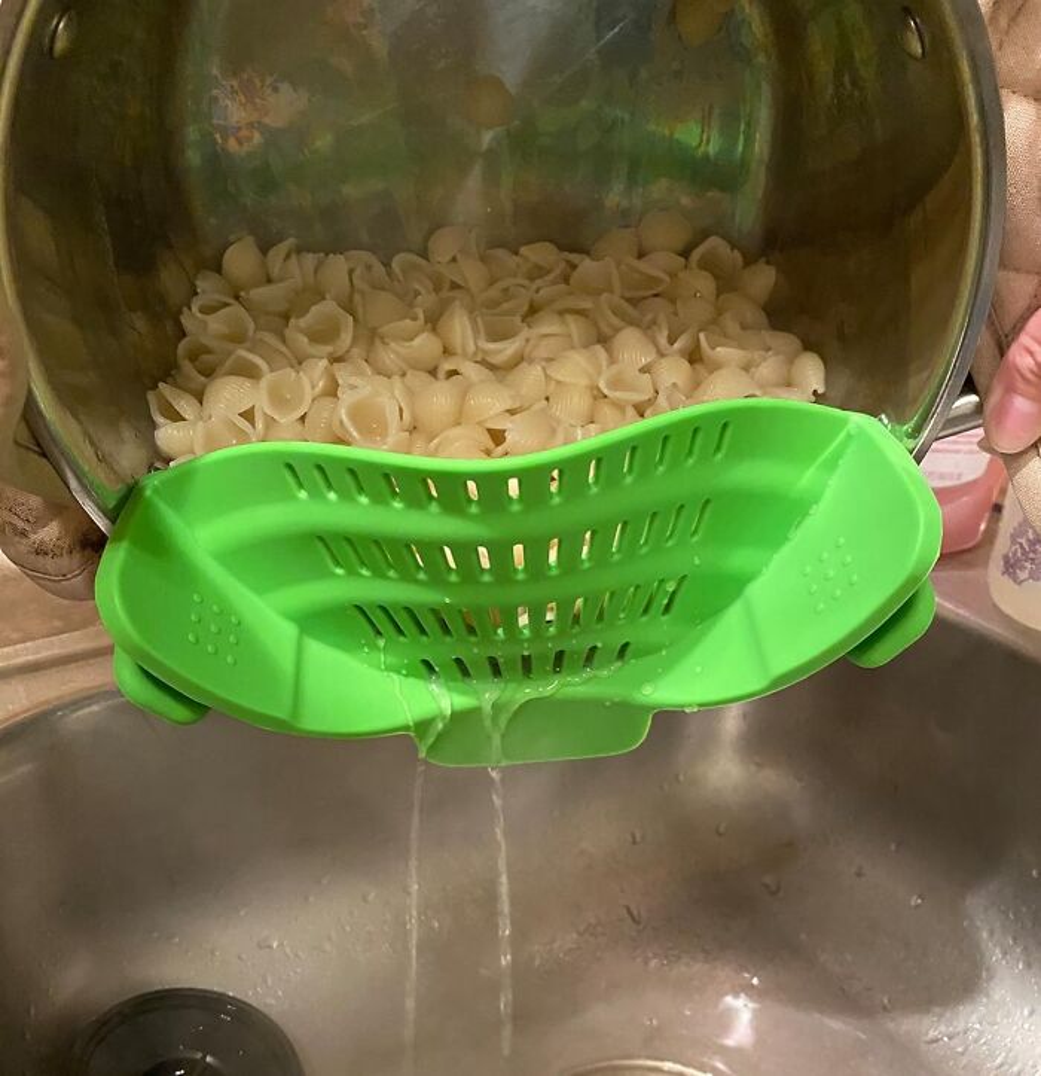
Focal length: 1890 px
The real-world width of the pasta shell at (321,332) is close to 1.8 cm.
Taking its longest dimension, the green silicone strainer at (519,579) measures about 26.2 cm.
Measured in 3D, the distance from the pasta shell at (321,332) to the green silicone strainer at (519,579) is 13.1 cm.
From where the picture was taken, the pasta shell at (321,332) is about 65.9 cm away.
